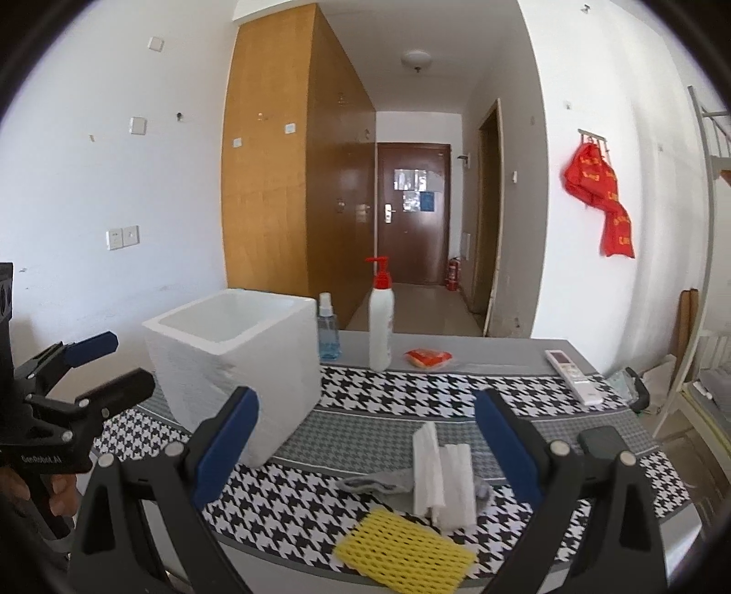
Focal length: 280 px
Estimate, in the real 3D scene, the distance from the spot at pixel (157, 131) to the spot at pixel (430, 229). Answer in inches. Round it. Return JSON. Answer: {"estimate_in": 135}
Estimate, in the real 3D scene, the distance from the spot at pixel (390, 95) to the spot at pixel (544, 125). Answer in inches. Round it. Return JSON. Answer: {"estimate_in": 97}
Estimate, in the real 3D scene, the distance from the spot at pixel (504, 308) to the spot at pixel (244, 428). Answer in inches. Round it. Return JSON. Answer: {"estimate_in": 79}
distance from camera to the spot at pixel (244, 428), in inches? Round it. Return JSON. Answer: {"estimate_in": 4}
How far off is the spot at pixel (430, 229) from whoever took this picture, in inches? Round it. Return JSON. Answer: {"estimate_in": 145}
